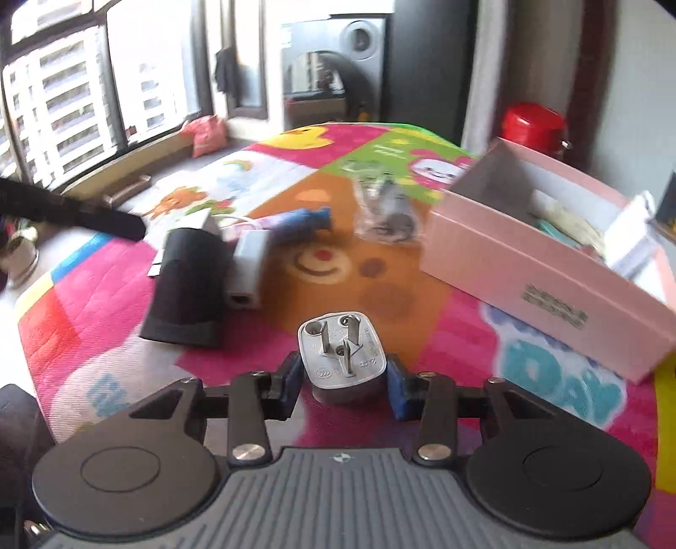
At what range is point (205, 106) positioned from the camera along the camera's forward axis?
1.862 meters

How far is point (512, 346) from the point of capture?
0.184 metres

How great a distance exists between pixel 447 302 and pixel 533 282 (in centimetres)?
6.2

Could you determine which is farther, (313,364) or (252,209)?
(252,209)

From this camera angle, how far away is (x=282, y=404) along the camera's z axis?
0.092m

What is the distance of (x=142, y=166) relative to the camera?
1.630 meters

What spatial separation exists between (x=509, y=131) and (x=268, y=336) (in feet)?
3.851

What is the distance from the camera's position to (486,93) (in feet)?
2.972

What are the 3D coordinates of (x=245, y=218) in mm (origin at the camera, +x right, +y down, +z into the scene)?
(-90, -62, 278)

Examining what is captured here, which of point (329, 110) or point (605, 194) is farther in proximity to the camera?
point (329, 110)

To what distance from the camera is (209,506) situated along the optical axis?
0.041 metres

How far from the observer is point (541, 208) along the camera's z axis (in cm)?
28.2

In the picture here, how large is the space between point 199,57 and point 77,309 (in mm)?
2283

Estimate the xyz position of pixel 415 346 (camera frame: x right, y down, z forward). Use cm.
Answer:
(4.4, 3.7, 18.4)

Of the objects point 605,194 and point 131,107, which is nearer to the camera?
point 605,194

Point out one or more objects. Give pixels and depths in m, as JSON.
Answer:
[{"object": "open pink box", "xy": [528, 270], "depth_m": 0.173}, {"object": "washing machine", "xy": [334, 72], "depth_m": 1.072}, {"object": "red container", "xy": [532, 127], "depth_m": 0.849}, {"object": "grey three-pin plug adapter", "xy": [342, 359], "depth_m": 0.126}, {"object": "colourful mat", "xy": [106, 304], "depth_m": 0.194}]

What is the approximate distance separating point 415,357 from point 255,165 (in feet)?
0.998

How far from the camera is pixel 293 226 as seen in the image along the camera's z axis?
0.242 meters
